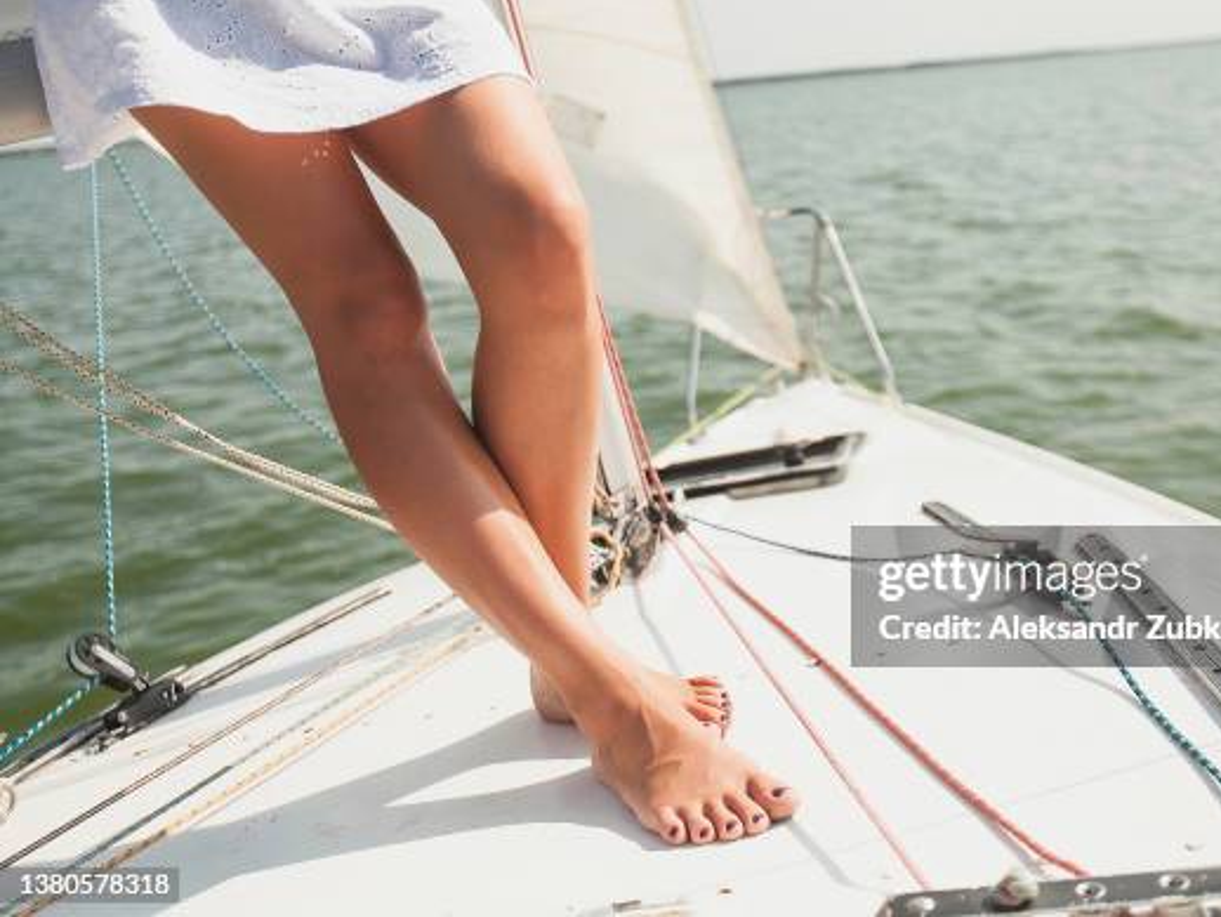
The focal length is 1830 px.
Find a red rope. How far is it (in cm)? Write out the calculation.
Location: (889, 720)
Endpoints: (687, 536), (1083, 875)
Span in the image = √((1083 - 687)² + (875 - 536)²) = 521 px
Physical span ≈ 39.7 cm
Depth = focal length × physical span / span in the image = 1830 × 39.7 / 521 = 139.4 cm
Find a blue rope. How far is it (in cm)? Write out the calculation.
Location: (104, 401)
Endpoints: (90, 166), (114, 637)
Span in the image = √((114 - 90)² + (637 - 166)²) = 472 px
Physical span ≈ 47.6 cm
Depth = focal length × physical span / span in the image = 1830 × 47.6 / 472 = 184.6 cm
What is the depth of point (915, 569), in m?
1.75
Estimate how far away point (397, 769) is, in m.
1.51
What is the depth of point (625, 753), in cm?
138.0
